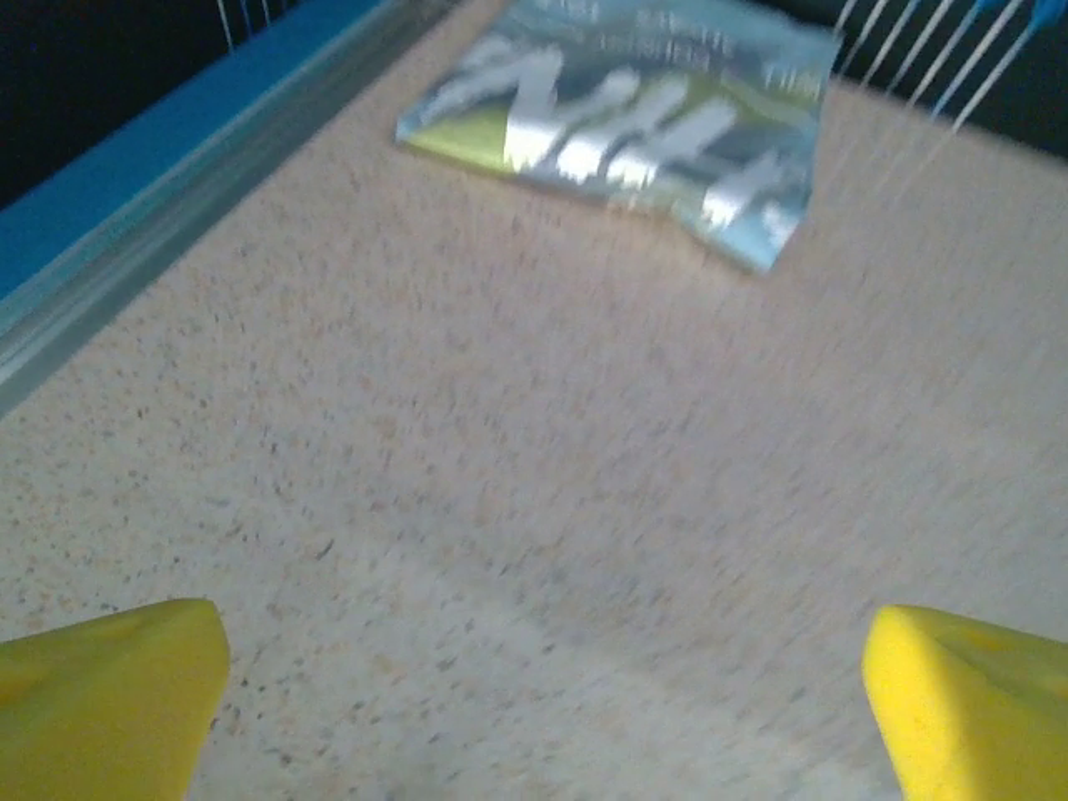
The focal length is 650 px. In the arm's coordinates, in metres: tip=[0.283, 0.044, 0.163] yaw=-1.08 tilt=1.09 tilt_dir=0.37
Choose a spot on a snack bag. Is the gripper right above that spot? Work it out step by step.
Snack bag: at (634, 125)
Where the gripper would land: (444, 749)
Error right in the picture: about 0.072 m
Error up in the picture: about 0.295 m
Picture right, in the arm's axes = (cos(yaw), sin(yaw)) = (cos(-1.08), sin(-1.08)) = (0.471, -0.882)
Picture up, in the arm's axes = (-sin(yaw), cos(yaw)) = (0.882, 0.471)
Move = error right * picture right + error up * picture up = 0.072 * (0.471, -0.882) + 0.295 * (0.882, 0.471) = (0.294, 0.075) m
Target = tip + move = (0.283, 0.044) + (0.294, 0.075) = (0.577, 0.119) m
Length of the move = sqrt(0.294^2 + 0.075^2) = 0.303 m
Lined up (within 0.02 m)? 0.303 >= 0.02, so no
